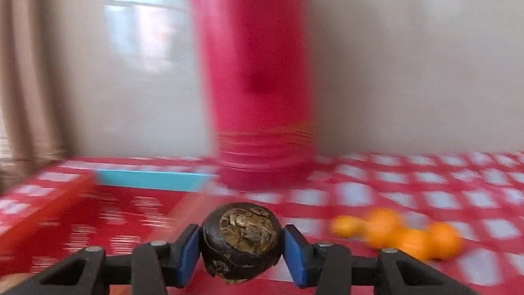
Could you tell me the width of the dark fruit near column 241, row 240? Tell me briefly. Roughly 3.3 cm.
